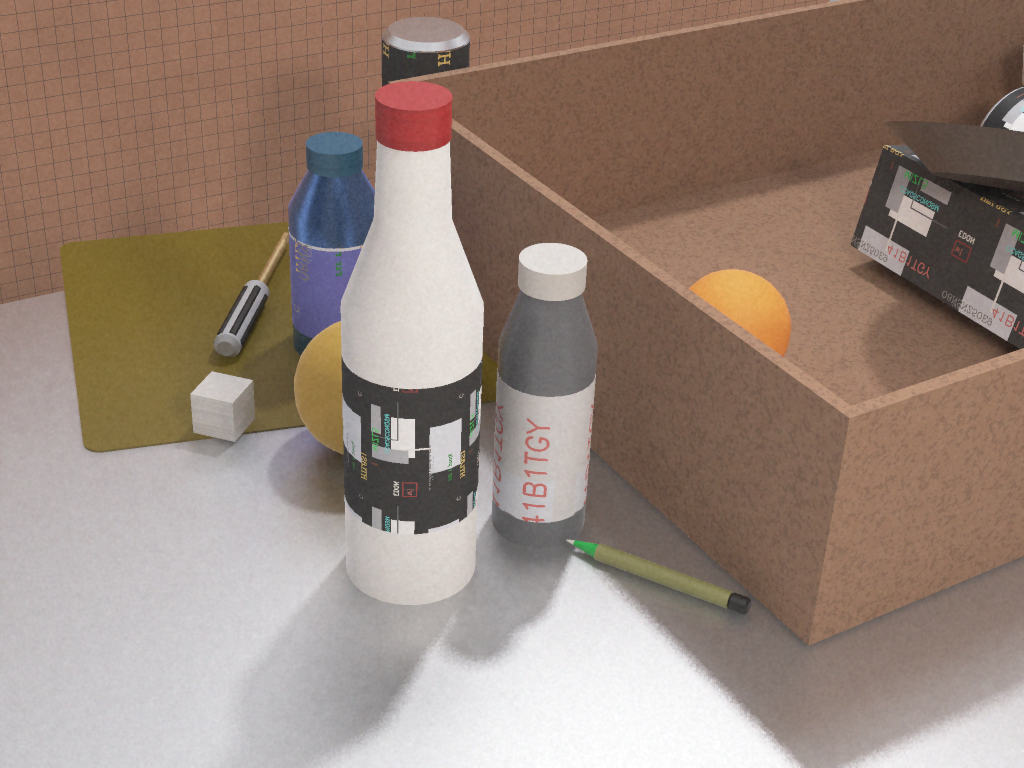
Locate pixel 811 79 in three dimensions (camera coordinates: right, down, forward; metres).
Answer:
(0.205, -0.209, 1.093)

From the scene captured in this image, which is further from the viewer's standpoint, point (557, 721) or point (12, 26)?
point (12, 26)

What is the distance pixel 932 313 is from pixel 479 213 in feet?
0.946

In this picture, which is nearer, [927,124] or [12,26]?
[927,124]

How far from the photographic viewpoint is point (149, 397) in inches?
33.51

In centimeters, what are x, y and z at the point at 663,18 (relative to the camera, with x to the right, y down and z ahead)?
(14.1, -34.0, 148.6)

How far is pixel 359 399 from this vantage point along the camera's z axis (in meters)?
0.669

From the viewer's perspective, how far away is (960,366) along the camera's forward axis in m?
0.905

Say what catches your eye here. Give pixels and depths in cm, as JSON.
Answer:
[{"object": "screwdriver", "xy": [247, 308], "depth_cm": 90.4}]

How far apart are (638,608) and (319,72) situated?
2.425ft

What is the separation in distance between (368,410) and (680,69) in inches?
17.75

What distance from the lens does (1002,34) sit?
1174 millimetres

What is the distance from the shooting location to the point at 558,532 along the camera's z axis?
754mm

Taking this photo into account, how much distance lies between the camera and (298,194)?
85.1 cm

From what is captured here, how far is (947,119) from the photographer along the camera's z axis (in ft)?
3.894

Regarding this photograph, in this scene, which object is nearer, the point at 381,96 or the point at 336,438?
the point at 381,96

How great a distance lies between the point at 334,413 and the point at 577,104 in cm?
31.9

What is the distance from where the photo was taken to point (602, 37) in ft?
4.791
